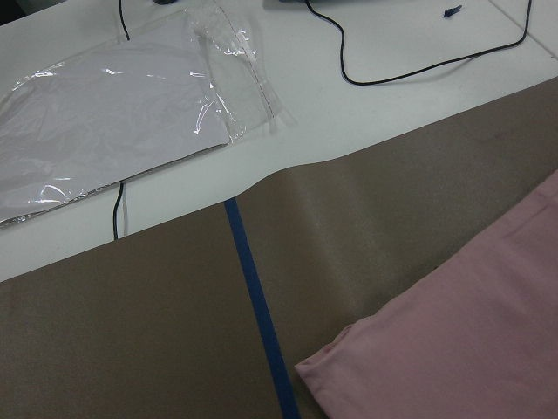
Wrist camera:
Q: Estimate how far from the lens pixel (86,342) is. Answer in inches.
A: 11.6
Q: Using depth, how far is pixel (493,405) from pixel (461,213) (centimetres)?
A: 12.5
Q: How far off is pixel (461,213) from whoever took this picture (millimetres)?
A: 289
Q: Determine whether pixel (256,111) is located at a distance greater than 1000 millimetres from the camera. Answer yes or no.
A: No
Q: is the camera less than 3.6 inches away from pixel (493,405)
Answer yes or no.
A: No
